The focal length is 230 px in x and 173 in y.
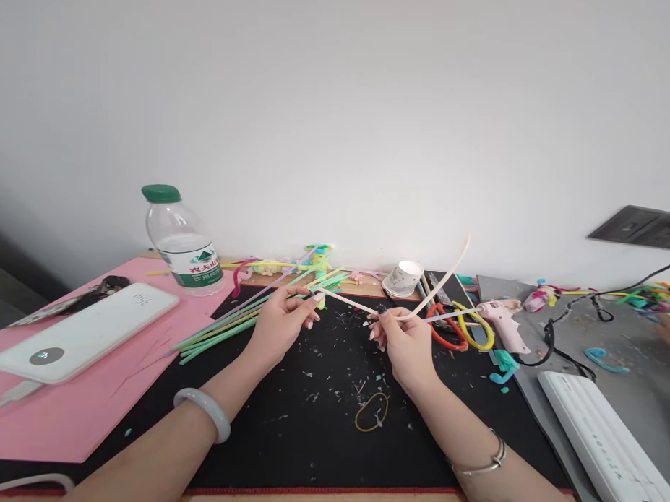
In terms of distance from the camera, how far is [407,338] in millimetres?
262

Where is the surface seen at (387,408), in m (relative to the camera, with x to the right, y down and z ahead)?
(0.063, 0.251, 0.261)

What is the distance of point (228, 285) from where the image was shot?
44.3cm

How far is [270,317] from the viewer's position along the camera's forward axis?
0.953 ft

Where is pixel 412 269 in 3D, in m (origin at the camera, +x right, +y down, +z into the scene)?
(0.147, 0.047, 0.411)

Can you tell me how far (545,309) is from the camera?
1.360 ft

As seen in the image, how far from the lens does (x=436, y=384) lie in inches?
9.23

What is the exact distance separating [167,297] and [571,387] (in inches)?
23.10

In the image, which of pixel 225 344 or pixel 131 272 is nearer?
pixel 225 344

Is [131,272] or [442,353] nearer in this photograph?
[442,353]

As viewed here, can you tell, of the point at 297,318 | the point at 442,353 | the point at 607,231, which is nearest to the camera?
the point at 297,318

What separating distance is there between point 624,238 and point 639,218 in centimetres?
6.5

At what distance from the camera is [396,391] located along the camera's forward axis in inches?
10.97

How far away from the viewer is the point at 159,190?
0.284 m

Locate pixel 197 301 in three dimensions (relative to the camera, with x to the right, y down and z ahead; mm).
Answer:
(-214, 108, 392)

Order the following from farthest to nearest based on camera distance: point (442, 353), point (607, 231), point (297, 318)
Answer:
point (607, 231) > point (442, 353) > point (297, 318)

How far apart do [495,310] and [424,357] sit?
21.3 centimetres

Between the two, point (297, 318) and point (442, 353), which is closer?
point (297, 318)

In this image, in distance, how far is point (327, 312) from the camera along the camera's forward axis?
0.391 m

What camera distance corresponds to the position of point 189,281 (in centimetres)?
37.0

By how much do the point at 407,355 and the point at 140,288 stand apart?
38.6cm

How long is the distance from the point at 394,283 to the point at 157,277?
0.418m

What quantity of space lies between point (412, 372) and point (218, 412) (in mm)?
190
